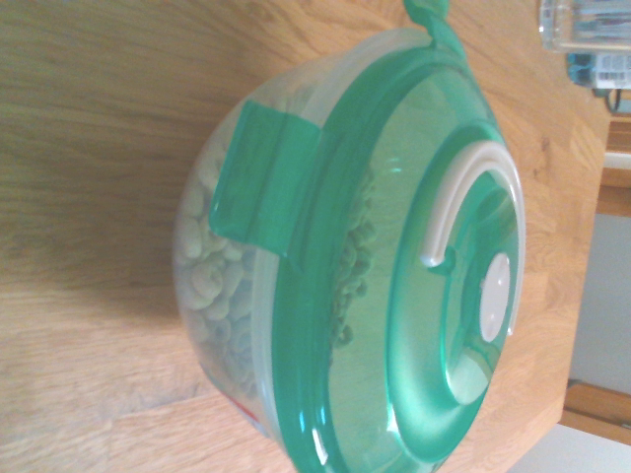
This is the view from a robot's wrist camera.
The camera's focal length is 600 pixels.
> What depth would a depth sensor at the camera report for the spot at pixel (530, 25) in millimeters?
It's about 558 mm away.
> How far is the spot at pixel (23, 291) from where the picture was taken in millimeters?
Close to 201 mm.
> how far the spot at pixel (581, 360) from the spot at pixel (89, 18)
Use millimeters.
Around 2159 mm, point to point.
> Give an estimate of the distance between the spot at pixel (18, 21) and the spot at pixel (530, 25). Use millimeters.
I'd say 488 mm.
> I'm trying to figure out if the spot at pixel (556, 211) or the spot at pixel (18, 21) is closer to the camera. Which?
Closer: the spot at pixel (18, 21)
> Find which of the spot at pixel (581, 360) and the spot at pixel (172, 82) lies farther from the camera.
The spot at pixel (581, 360), it's more distant.
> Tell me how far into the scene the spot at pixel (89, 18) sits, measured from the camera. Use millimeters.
Depth: 205 mm.
